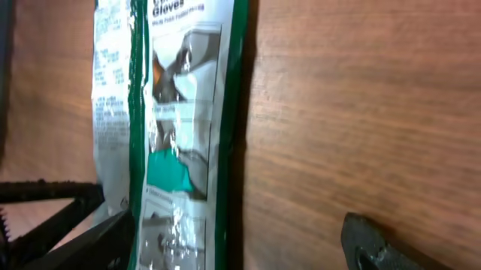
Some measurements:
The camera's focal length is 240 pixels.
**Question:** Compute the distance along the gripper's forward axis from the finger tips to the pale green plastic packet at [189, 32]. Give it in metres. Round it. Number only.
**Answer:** 0.06

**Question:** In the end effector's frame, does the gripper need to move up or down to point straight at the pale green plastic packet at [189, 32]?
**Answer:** up

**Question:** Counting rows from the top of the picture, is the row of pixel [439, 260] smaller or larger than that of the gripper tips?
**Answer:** Larger.

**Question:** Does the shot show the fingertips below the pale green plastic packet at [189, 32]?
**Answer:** Yep.

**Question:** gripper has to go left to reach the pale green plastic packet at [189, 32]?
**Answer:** Yep.

